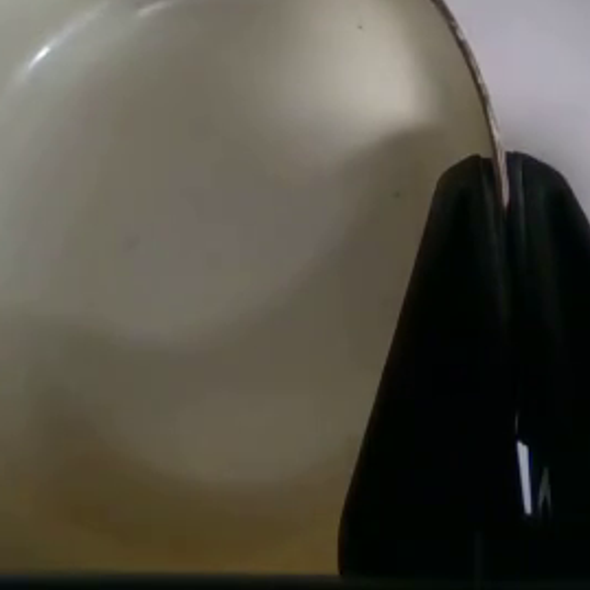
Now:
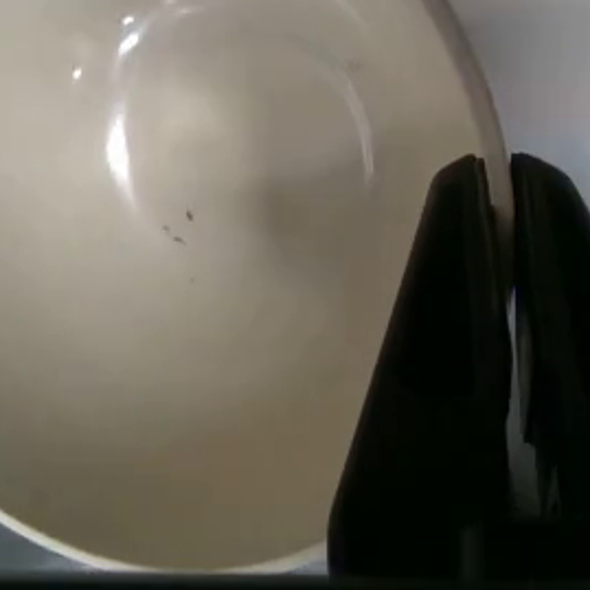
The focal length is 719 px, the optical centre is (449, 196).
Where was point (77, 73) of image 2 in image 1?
out of view
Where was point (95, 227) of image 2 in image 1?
out of view
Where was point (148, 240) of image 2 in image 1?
out of view
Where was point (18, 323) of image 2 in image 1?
out of view
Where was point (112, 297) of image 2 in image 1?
out of view
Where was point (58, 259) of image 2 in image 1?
out of view
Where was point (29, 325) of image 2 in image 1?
out of view
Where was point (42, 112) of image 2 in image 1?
out of view
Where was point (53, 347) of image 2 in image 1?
out of view
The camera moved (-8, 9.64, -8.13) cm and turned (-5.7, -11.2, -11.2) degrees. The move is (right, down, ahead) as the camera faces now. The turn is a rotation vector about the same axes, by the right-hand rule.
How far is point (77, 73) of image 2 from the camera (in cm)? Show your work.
In image 1: out of view, so can't triangulate
Depth by eye ≈ 18.9 cm
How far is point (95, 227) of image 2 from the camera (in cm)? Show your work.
In image 1: out of view, so can't triangulate
Depth by eye ≈ 19.7 cm
